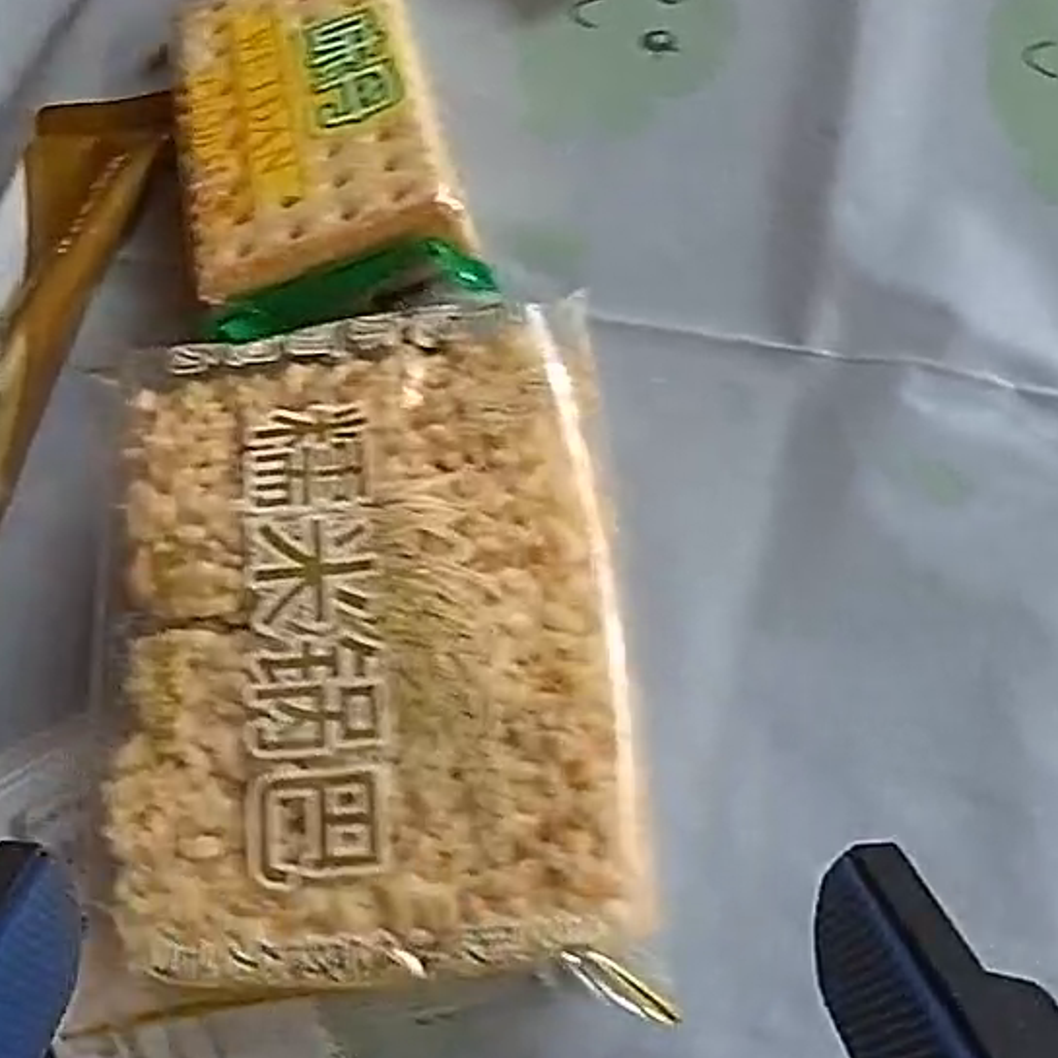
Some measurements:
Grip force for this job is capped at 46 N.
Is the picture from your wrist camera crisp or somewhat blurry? It is somewhat blurry, with soft edges and smeared fine detail.
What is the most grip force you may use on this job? 46 N
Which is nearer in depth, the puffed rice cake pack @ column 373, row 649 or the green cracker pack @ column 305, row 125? puffed rice cake pack
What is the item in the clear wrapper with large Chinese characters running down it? A packaged glutinous rice crisp
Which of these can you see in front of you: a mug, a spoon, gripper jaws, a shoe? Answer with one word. Jaws
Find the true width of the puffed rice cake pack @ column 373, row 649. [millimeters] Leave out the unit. 73
